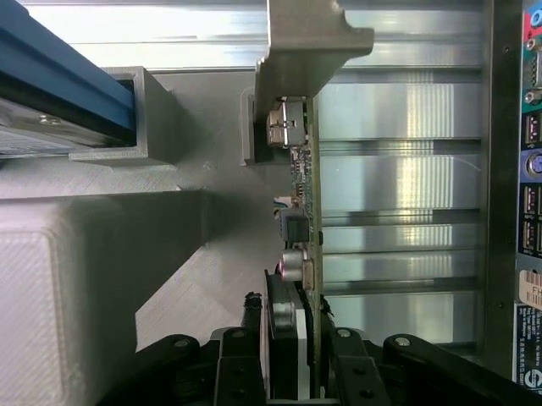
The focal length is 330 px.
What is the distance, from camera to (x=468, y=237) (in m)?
0.190

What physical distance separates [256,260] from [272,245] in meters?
0.012

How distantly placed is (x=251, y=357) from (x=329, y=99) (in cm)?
14.2

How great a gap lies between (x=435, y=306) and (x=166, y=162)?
0.170m

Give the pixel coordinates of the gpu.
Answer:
[311, 204]

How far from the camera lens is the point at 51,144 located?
130 millimetres

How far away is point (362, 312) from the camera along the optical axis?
0.630ft

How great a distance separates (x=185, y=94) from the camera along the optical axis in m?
0.178

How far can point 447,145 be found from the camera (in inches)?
7.34

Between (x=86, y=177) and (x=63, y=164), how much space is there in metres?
0.014

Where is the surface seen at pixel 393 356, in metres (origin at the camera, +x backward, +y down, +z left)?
(-0.100, 0.045, -0.037)

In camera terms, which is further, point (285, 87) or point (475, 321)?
point (475, 321)

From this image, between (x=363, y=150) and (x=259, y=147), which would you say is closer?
(x=259, y=147)

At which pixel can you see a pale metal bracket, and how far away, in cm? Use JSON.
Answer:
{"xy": [297, 50], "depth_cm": 6.3}

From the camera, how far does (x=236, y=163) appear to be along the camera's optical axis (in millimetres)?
180

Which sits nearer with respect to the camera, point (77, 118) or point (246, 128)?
point (77, 118)

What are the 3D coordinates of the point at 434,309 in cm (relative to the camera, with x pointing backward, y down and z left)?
(-19.2, 6.0, -9.5)

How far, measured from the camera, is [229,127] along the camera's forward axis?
17.9 cm

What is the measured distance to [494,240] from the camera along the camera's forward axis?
17.5 cm
